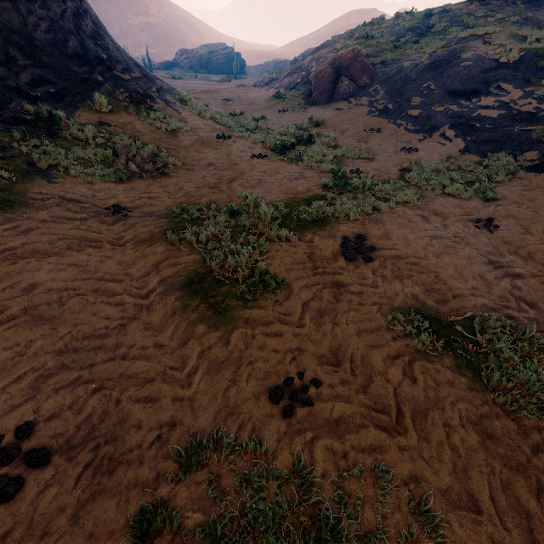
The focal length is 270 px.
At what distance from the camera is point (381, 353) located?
3.00 m

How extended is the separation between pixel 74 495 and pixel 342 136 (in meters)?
13.3

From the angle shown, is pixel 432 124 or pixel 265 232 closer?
pixel 265 232

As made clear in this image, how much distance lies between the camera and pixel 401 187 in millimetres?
7367

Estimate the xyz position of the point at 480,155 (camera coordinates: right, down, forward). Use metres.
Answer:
(6.93, -3.88, 9.03)

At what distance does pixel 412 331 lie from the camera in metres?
3.20

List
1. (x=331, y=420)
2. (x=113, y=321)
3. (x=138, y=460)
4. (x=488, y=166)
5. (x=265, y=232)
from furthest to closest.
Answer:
(x=488, y=166) → (x=265, y=232) → (x=113, y=321) → (x=331, y=420) → (x=138, y=460)

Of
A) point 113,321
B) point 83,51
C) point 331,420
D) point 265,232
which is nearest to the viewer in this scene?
point 331,420

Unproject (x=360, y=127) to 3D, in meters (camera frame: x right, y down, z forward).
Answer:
(4.15, -6.73, 12.70)

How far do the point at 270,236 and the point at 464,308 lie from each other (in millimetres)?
3089

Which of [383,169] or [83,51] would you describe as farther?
[83,51]

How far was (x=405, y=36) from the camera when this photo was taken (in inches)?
780

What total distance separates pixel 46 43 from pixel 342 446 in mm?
13228

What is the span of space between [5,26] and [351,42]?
2240 cm

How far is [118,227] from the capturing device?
15.7ft

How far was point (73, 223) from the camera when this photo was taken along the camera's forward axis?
454cm

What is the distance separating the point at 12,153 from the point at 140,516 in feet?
23.3

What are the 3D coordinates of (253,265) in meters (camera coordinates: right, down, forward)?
(-0.27, -0.10, 4.09)

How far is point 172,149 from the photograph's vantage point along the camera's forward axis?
824 cm

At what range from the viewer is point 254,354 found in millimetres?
2893

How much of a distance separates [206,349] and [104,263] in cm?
221

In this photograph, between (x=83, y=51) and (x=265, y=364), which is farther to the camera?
(x=83, y=51)

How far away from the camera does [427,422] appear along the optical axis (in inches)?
96.4
